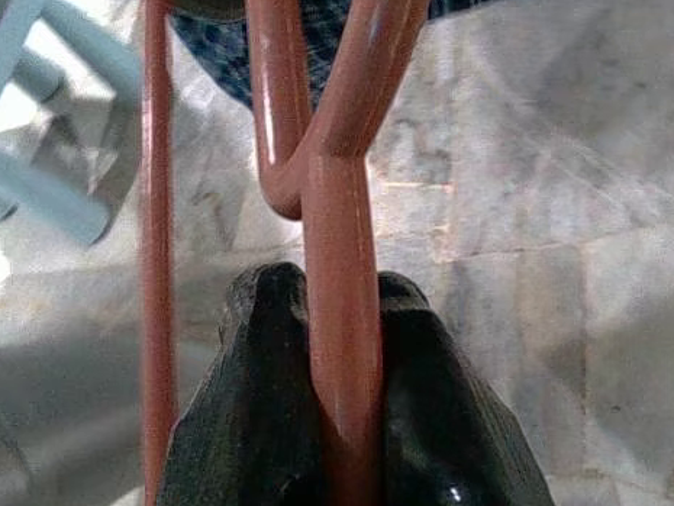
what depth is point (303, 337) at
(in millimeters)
69mm
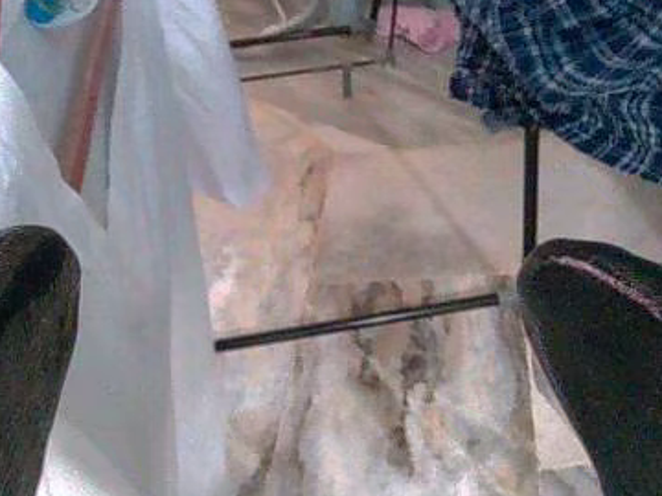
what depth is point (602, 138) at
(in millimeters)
405mm
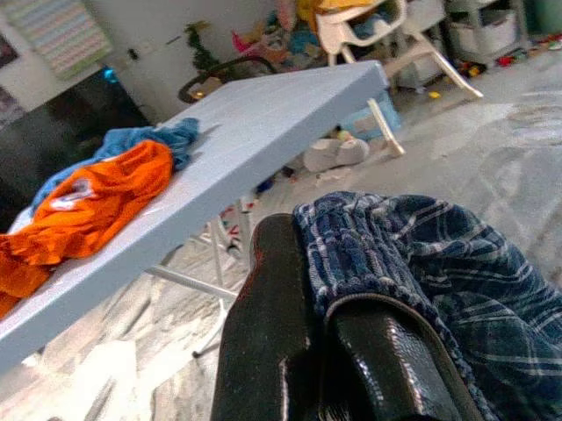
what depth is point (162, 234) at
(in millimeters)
476mm
